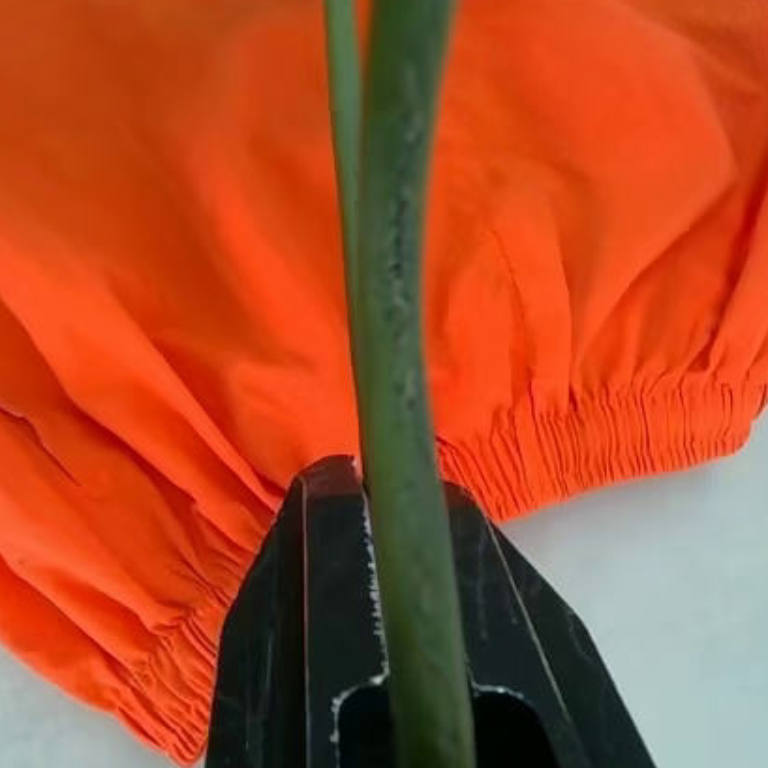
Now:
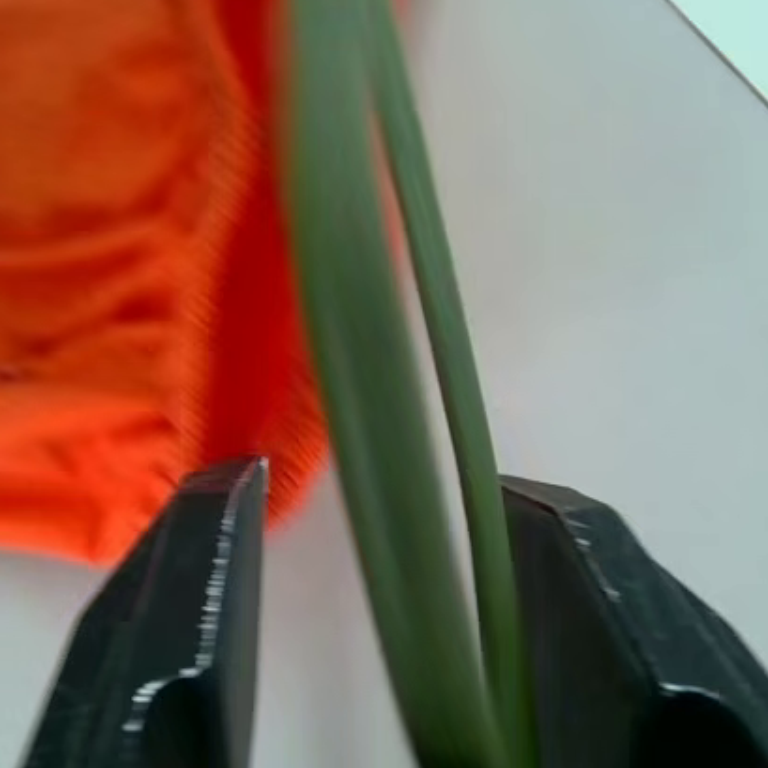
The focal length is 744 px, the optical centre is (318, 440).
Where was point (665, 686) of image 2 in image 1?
on the gripper
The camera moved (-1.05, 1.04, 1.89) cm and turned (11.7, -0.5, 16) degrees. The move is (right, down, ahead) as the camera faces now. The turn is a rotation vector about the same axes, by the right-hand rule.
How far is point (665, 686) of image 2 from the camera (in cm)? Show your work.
Same point in image 1: it moves with the camera, so can't triangulate
Estimated depth ≈ 5.9 cm
